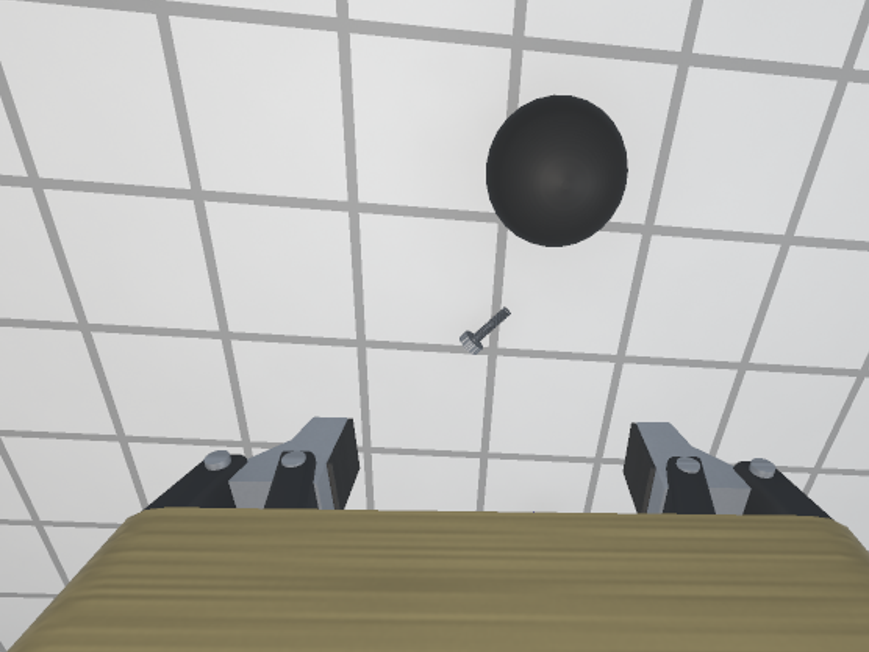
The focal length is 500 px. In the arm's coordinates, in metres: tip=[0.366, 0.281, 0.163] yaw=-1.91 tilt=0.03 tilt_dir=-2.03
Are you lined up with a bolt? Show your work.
Bolt: at (483, 332)
Where the gripper would land: (489, 315)
Gap right in the image ~ -0.002 m
Gap up in the image ~ -0.004 m
Image right, in the arm's axes = (cos(yaw), sin(yaw)) = (cos(-1.91), sin(-1.91)) = (-0.333, -0.943)
Image up, in the arm's axes = (-sin(yaw), cos(yaw)) = (0.943, -0.333)
Move = gap right * image right + gap up * image up = -0.002 * (-0.333, -0.943) + (-0.004) * (0.943, -0.333) = (-0.003, 0.003) m
Goal = tip + move = (0.366, 0.281) + (-0.003, 0.003) = (0.363, 0.284) m
Distance to move = sqrt((-0.003)**2 + 0.003**2) = 0.004 m
Lined up (within 0.02 m)? 0.004 < 0.02, so yes
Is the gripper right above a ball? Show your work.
Ball: at (557, 171)
Where the gripper would land: (489, 315)
Gap right in the image ~ 0.017 m
Gap up in the image ~ 0.058 m
Image right, in the arm's axes = (cos(yaw), sin(yaw)) = (cos(-1.91), sin(-1.91)) = (-0.333, -0.943)
Image up, in the arm's axes = (-sin(yaw), cos(yaw)) = (0.943, -0.333)
Move = gap right * image right + gap up * image up = 0.017 * (-0.333, -0.943) + 0.058 * (0.943, -0.333) = (0.049, -0.035) m
Goal = tip + move = (0.366, 0.281) + (0.049, -0.035) = (0.415, 0.246) m
Distance to move = sqrt(0.049**2 + (-0.035)**2) = 0.060 m
Lined up (within 0.02 m)? 0.060 >= 0.02, so no
